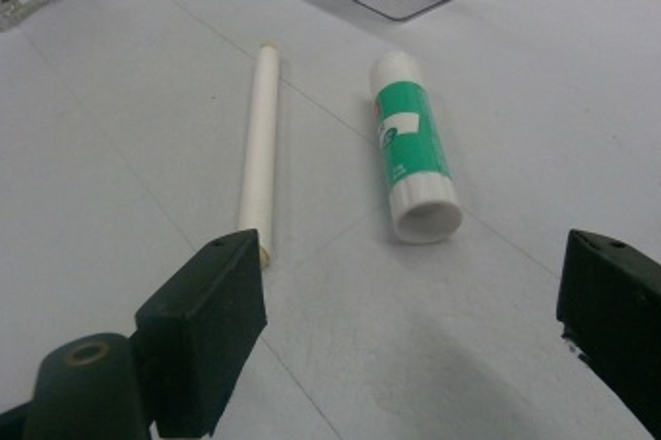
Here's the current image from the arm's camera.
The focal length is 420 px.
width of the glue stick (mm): 23
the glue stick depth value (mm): 160
